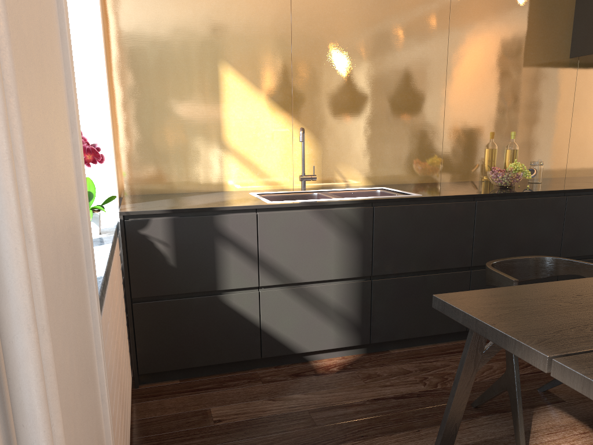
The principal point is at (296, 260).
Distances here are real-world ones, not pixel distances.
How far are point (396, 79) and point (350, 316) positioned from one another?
5.25ft

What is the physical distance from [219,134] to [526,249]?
6.43 feet

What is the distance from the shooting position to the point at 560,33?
3585 mm

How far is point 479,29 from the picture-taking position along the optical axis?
340cm

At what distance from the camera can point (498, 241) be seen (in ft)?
9.78

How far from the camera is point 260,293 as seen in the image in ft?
8.63

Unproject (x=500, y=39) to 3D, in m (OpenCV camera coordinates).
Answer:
(1.38, -1.50, 3.47)

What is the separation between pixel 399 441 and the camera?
209cm

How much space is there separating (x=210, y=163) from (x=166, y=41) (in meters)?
0.71

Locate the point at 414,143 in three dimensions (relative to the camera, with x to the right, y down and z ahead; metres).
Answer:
(0.80, -0.79, 3.46)

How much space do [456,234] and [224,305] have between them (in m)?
1.35

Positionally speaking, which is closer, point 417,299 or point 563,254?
point 417,299

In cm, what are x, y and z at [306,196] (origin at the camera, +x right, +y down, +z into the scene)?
(6, -39, 310)

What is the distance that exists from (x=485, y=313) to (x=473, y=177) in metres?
2.30

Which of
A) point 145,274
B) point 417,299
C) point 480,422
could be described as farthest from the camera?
point 417,299

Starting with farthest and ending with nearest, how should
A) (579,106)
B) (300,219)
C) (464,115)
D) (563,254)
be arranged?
(579,106)
(464,115)
(563,254)
(300,219)

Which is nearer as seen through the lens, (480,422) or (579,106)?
(480,422)

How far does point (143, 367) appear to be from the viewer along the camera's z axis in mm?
2541

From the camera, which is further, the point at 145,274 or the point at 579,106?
the point at 579,106

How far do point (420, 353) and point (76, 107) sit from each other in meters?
2.35

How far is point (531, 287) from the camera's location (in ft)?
6.05

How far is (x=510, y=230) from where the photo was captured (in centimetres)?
299

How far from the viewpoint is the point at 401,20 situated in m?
3.24
